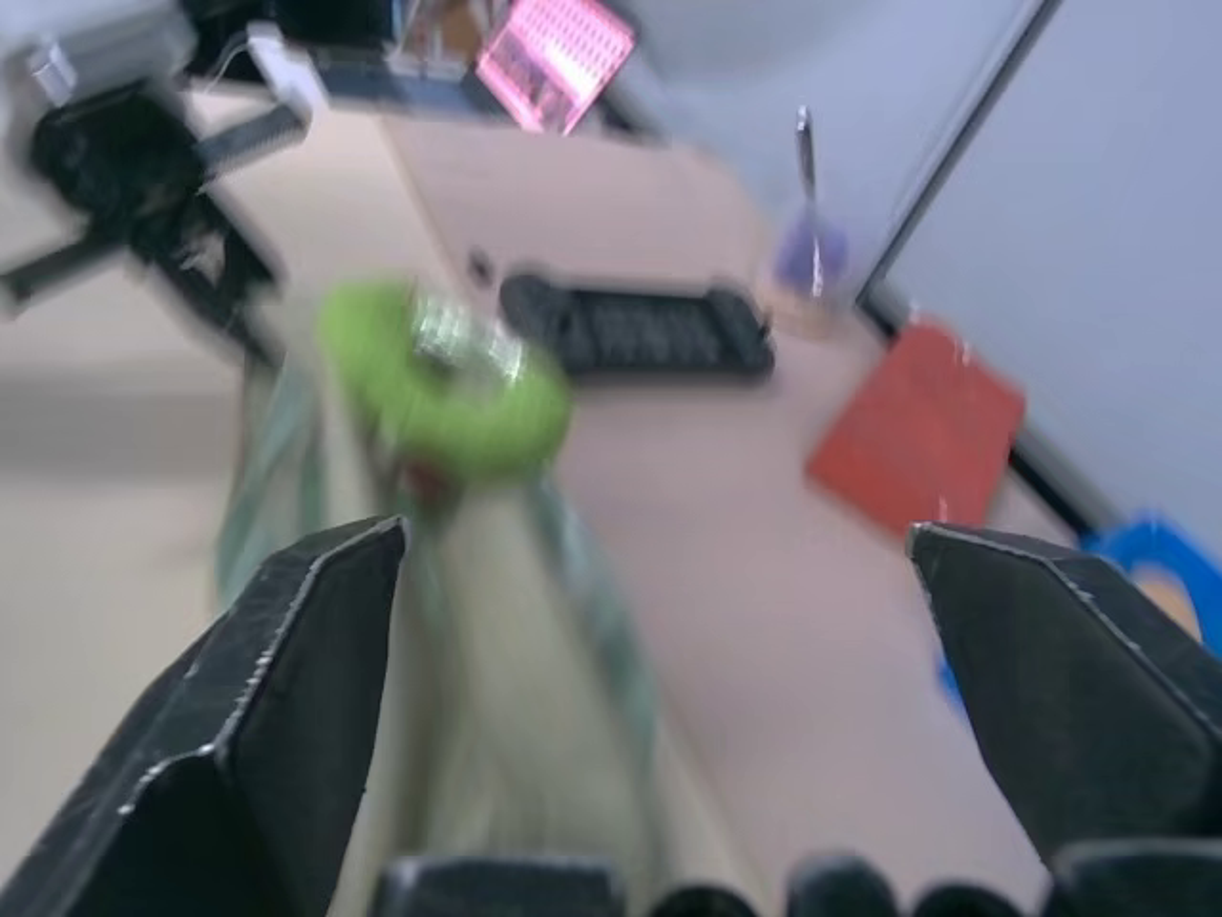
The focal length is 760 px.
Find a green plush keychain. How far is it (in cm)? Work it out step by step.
Position in the image: (464, 400)
Edges: (319, 321), (559, 448)
Size in the image = √((559 − 319)² + (448 − 321)²) = 272 px
Real size ≈ 8.0 cm
Depth = focal length × real size / size in the image = 760 × 8.0 / 272 = 22.4 cm
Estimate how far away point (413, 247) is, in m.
0.578
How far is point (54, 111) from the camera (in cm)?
23.9
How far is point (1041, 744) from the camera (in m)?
0.076
